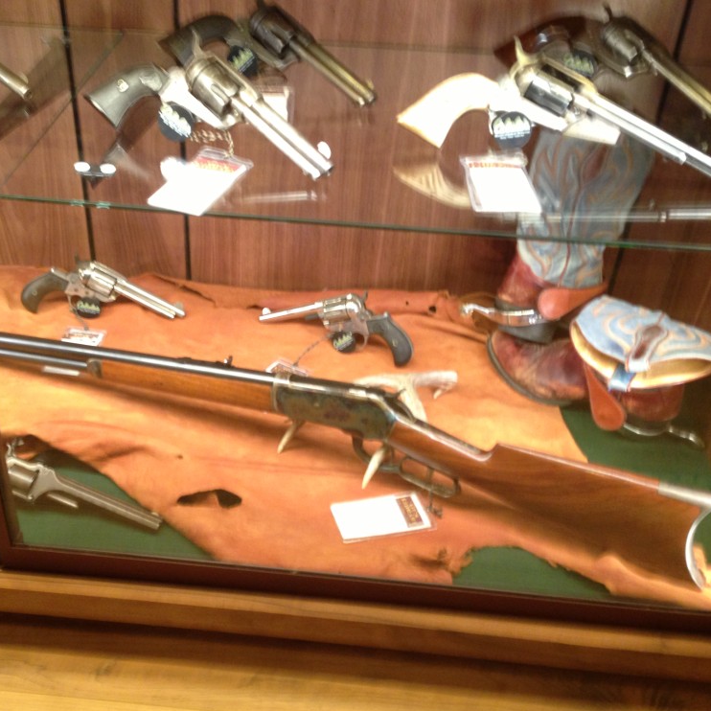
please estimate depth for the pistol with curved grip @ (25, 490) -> 5.1 ft.
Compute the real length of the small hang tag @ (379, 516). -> 0.4 ft.
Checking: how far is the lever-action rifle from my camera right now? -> 5.1 ft.
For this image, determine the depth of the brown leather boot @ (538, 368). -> 5.4 ft.
